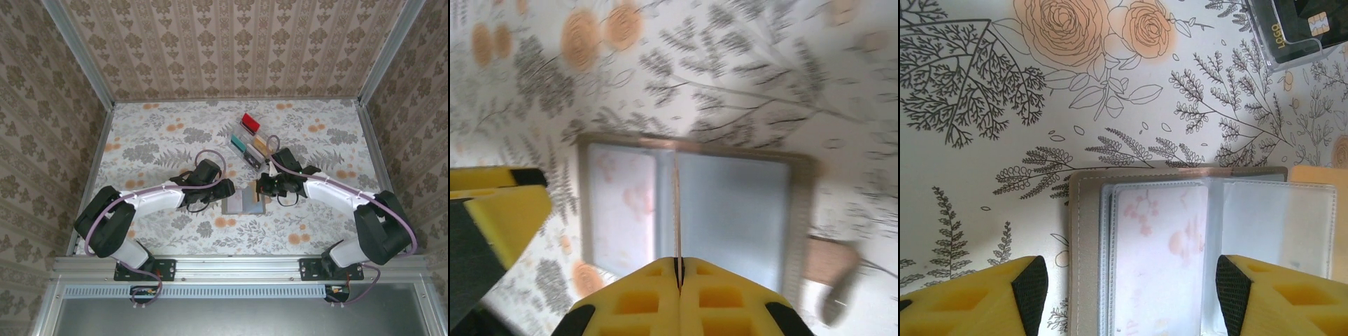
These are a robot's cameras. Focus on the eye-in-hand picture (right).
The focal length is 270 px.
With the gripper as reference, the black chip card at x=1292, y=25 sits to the right.
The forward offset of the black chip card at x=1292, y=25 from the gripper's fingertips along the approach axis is 11.2 cm.
